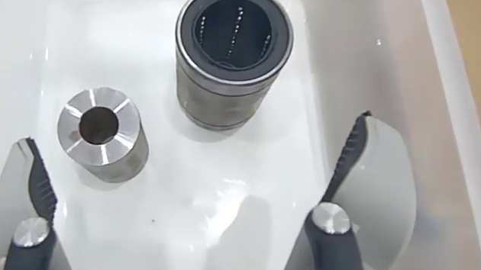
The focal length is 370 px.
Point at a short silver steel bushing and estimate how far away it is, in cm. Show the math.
Position in the image: (104, 135)
Edges: (77, 162), (134, 105)
Size in pixels = √((134 − 77)² + (162 − 105)²) = 81 px
True size ≈ 3.6 cm
Depth = focal length × true size / size in pixels = 370 × 3.6 / 81 = 16.4 cm
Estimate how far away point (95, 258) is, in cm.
19.7
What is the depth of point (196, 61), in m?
0.154
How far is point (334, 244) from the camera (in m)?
0.081
